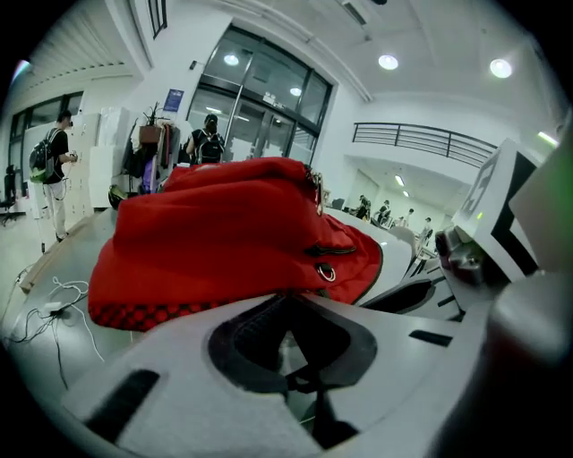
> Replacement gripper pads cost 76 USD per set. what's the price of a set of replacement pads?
76 USD per set
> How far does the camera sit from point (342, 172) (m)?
4.44 m
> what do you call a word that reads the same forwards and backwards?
It's called a palindrome.
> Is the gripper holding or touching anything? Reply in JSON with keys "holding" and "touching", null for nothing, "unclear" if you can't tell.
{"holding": null, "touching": "unclear"}
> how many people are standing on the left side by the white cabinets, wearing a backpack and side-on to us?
There is one person standing there.
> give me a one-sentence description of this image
A fisheye wrist-camera view of a red fabric bag on a table in front of a gripper, in a bright high-ceilinged room with people in the background.
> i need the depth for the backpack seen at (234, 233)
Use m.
0.10 m
